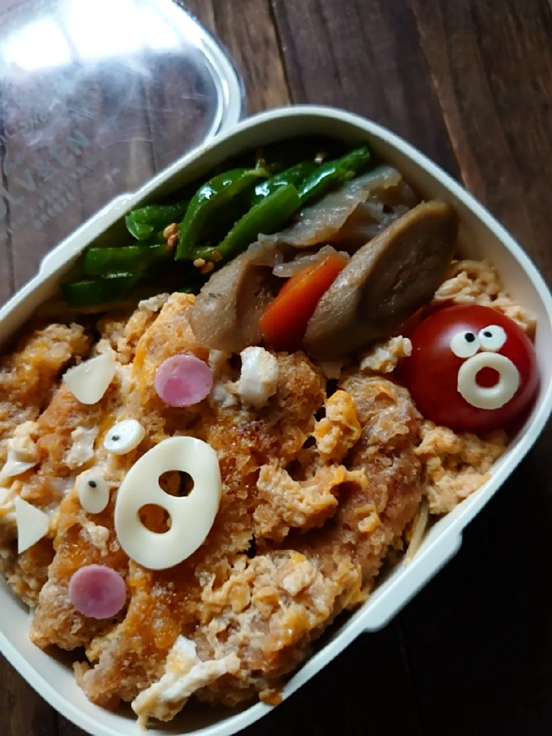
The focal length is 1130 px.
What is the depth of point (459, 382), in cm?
25.8
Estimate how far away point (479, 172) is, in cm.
32.1
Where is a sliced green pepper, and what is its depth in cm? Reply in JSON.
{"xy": [255, 225], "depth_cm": 27.1}
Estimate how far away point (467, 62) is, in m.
0.33
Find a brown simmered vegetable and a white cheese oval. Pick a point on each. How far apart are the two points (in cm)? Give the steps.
Brown simmered vegetable: at (383, 283), depth ≈ 26.2 cm
White cheese oval: at (178, 508), depth ≈ 24.8 cm
Gap in the image plane ≈ 6.9 cm
Depth gap = 26.2 - 24.8 = 1.4 cm
Straight-line distance = sqrt(gap in the image plane^2 + depth gap^2) = sqrt(6.9^2 + 1.4^2) = 7.0 cm
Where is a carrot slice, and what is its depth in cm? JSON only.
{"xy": [298, 303], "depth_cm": 26.1}
